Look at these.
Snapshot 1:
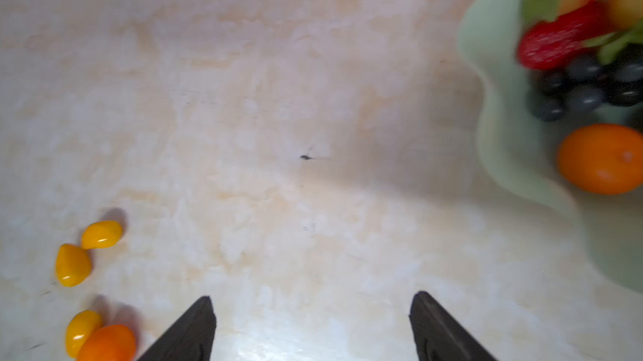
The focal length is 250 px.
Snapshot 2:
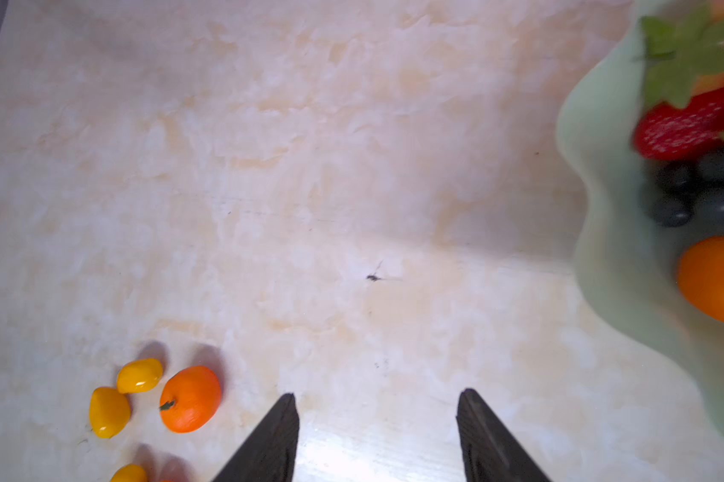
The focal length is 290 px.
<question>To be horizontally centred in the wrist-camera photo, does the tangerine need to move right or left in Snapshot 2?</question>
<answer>right</answer>
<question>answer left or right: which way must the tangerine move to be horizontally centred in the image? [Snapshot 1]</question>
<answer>left</answer>
